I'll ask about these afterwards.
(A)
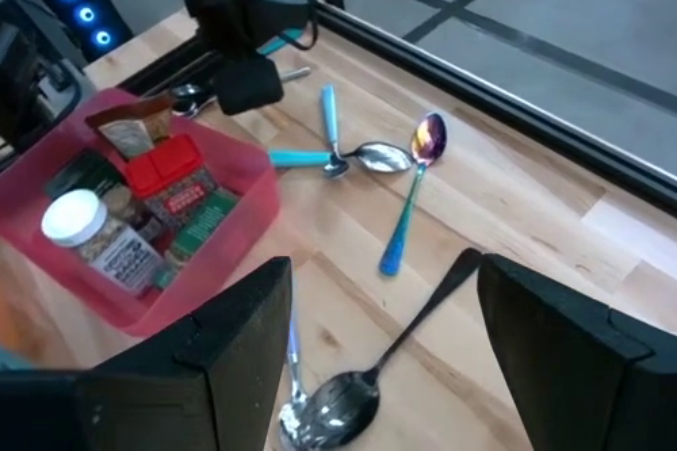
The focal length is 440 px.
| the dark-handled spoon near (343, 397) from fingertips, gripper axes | 1.7 cm left / 18.6 cm down / 15.2 cm forward. |
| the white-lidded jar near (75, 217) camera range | 32.7 cm. |
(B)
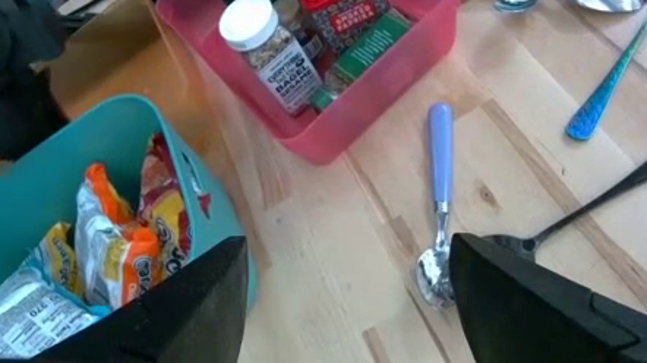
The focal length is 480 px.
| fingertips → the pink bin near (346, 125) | 27.5 cm. |
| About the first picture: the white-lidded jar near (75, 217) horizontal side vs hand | Left. |
